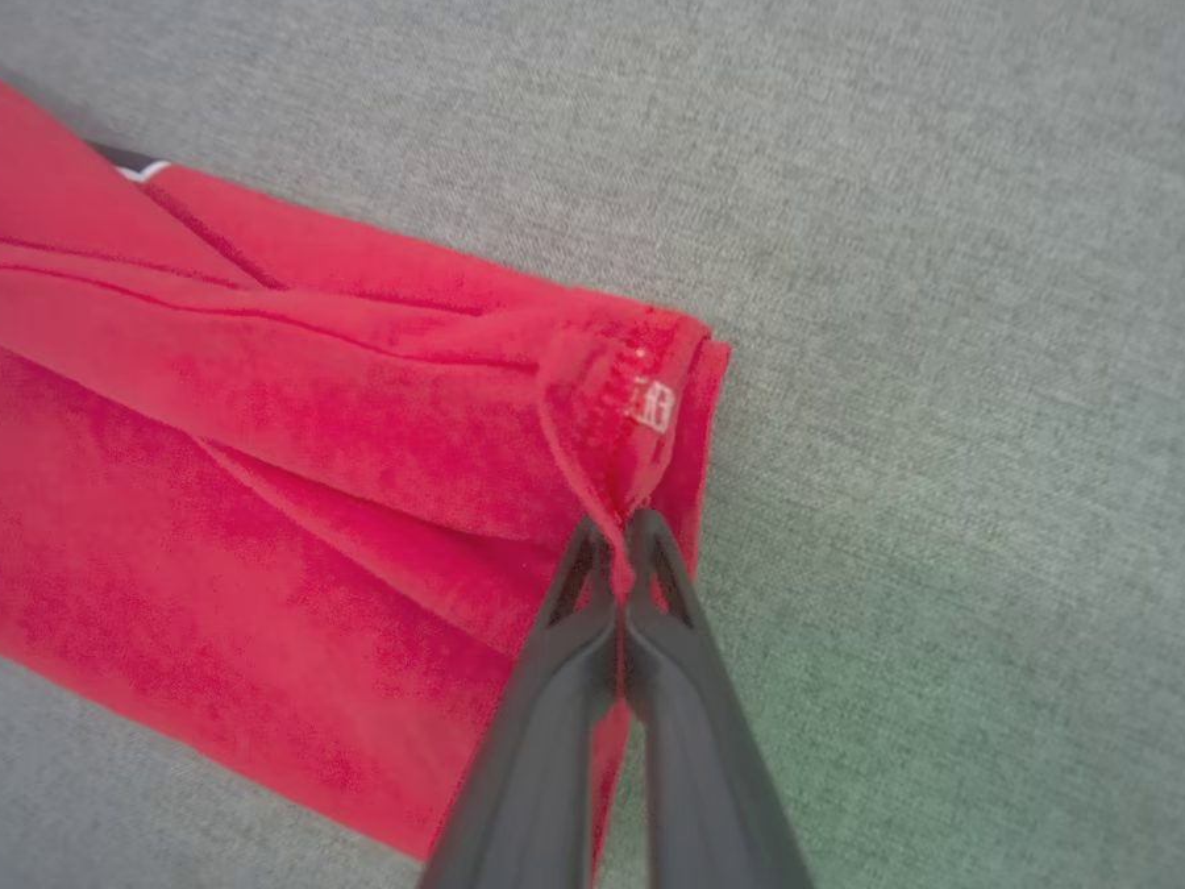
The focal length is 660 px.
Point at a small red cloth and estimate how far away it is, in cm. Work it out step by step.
Pixel: (212, 439)
Edges: (66, 687), (257, 194)
Apparent size = sqrt((257 - 66)^2 + (687 - 194)^2) = 529 px
Real size: about 11.8 cm
Distance from the camera = focal length * real size / apparent size = 660 * 11.8 / 529 = 14.7 cm
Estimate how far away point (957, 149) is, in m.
0.14
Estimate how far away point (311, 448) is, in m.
0.13
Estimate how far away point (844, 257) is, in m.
0.14
